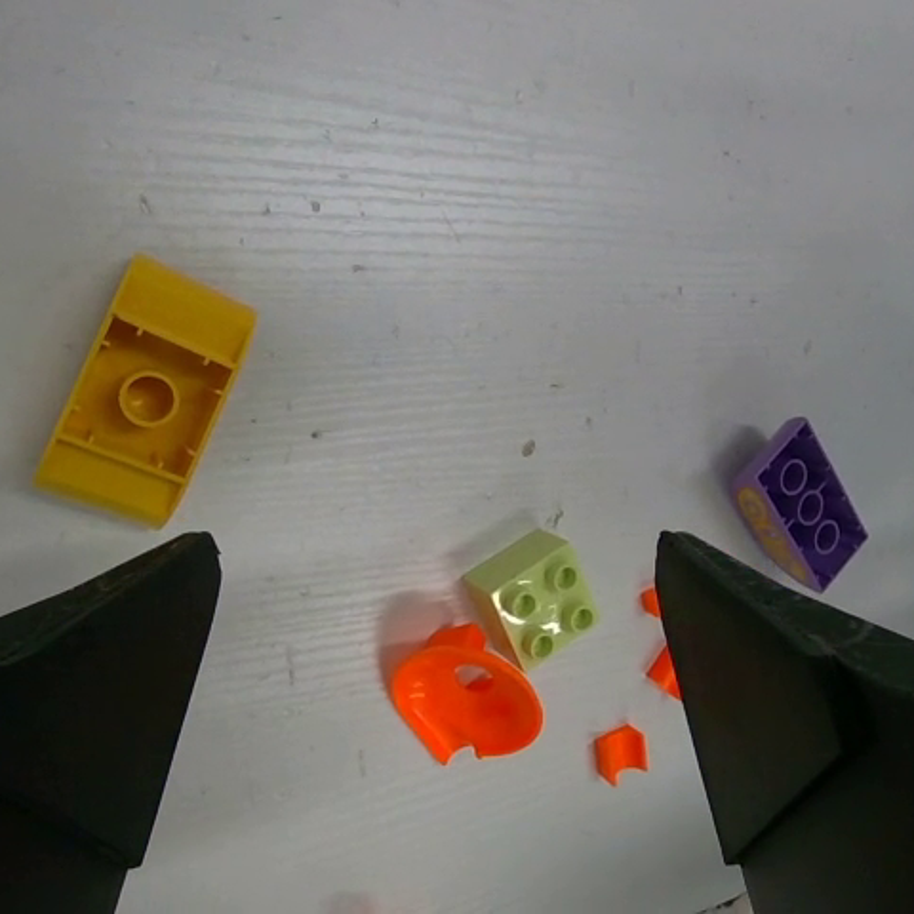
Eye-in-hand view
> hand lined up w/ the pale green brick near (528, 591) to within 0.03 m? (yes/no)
no
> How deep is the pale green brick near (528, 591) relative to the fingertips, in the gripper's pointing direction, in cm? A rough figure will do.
approx. 3 cm
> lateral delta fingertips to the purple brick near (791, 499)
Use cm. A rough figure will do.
13 cm right
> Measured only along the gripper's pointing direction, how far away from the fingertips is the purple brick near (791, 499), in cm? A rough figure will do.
approx. 8 cm
